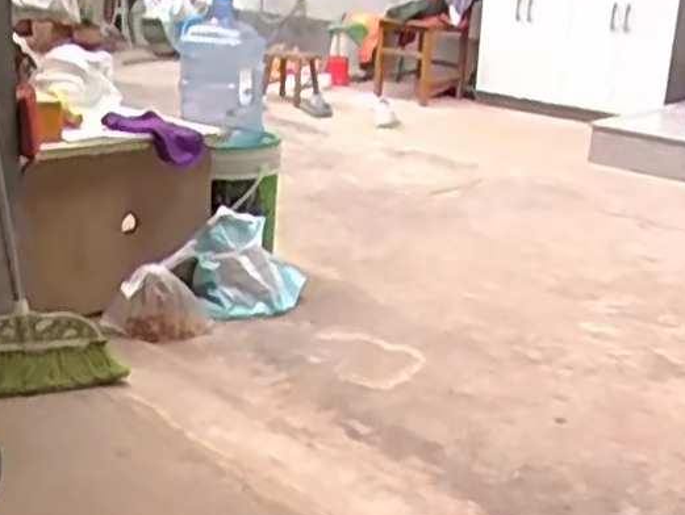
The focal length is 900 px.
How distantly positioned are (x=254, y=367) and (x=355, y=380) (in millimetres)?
230

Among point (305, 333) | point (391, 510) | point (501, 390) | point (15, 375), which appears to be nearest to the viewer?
point (391, 510)

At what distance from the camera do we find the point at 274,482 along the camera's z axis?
1.499m

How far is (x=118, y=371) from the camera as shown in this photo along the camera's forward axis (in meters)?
1.793

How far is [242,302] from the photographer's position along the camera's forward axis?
2.279 metres

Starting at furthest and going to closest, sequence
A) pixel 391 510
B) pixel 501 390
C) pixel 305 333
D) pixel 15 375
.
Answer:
pixel 305 333 → pixel 501 390 → pixel 15 375 → pixel 391 510

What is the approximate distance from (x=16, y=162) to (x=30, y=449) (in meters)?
0.607

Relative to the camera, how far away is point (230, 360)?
1.967m

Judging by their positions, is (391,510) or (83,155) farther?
(83,155)

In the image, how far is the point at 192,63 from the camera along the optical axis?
235.1cm

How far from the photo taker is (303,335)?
81.27 inches

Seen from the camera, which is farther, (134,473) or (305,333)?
(305,333)

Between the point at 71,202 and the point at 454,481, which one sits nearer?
the point at 454,481

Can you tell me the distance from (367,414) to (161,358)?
496 mm

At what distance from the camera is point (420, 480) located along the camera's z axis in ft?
5.243

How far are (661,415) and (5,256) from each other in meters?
1.295

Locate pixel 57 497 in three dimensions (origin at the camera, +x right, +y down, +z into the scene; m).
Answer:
(-0.456, 0.384, 1.435)

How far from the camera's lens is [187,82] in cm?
242.5

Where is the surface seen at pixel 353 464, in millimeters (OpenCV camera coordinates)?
(18, 366, 1599)

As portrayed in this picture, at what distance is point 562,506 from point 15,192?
1.205m

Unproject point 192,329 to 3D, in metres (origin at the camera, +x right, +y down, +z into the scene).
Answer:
(-0.363, 0.173, 2.170)

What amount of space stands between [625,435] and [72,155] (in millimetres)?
1304

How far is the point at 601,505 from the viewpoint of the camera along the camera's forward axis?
151.0 cm
